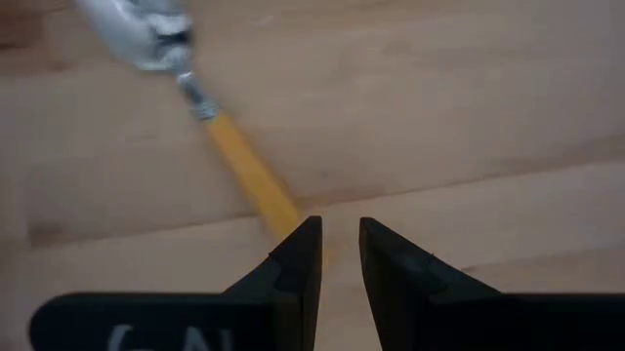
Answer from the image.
What forward distance along the gripper's axis separates the fingertips from the spoon at (239, 160)? (Unit: inches)
Answer: 2.5 in.
Give me the side offset to the spoon at (239, 160), measured from the fingertips. (Unit: inches)
Answer: Left: 2.0 in.
My hand camera: how far up or down to the spoon at (239, 160) from my aim? (Unit: inches)
Answer: Up: 0.3 in.
how far left or right do the fingers have to go to be in line with the yellow handle at (278, 211)
(Unit: inches)
Answer: Left: 1.2 in.
Estimate the camera's range to the yellow handle at (278, 211). (Unit: inches)
Answer: 6.7 in.
